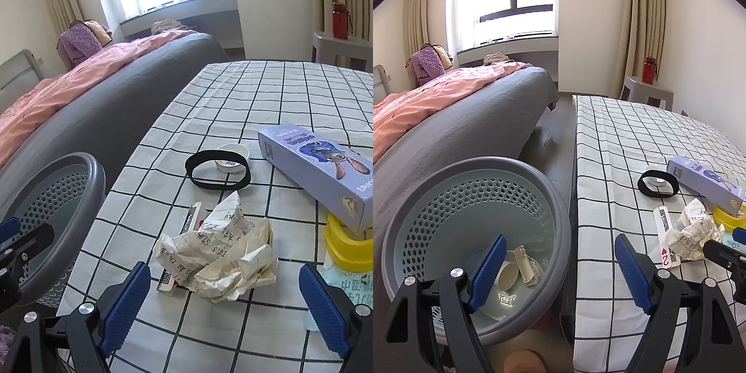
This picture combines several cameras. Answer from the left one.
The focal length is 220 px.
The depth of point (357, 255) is 3.9 inches.
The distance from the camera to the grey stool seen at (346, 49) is 22.8 inches.
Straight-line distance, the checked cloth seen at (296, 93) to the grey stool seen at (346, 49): 25.6 inches.
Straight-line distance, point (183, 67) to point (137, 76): 9.7 inches.
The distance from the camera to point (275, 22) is 52.1 inches.
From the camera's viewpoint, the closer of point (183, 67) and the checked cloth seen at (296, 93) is the checked cloth seen at (296, 93).
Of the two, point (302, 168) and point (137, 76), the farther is point (137, 76).
